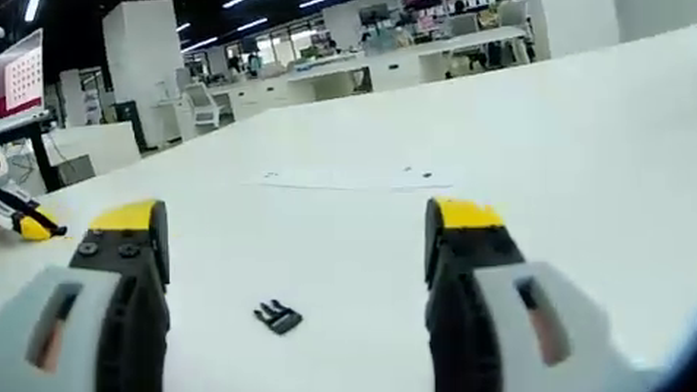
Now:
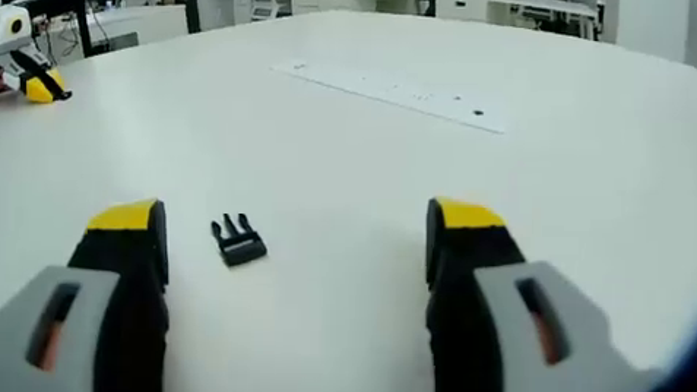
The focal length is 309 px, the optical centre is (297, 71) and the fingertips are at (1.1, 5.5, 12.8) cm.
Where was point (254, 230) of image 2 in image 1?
[287, 308]
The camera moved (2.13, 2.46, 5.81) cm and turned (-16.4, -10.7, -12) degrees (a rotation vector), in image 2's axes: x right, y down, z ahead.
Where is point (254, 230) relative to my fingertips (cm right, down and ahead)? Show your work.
In image 1: (287, 308)
Lens distortion: too large to triangulate
Depth ≈ 12.8 cm
Right of the camera ≈ -2.0 cm
Down from the camera ≈ 7.4 cm
Offset = (right, down, depth) - fingertips = (-2.0, 7.4, 12.8) - (1.1, 5.5, 12.8) = (-3.1, 1.9, 0.0) cm
Would closing now pinch that exact spot? no
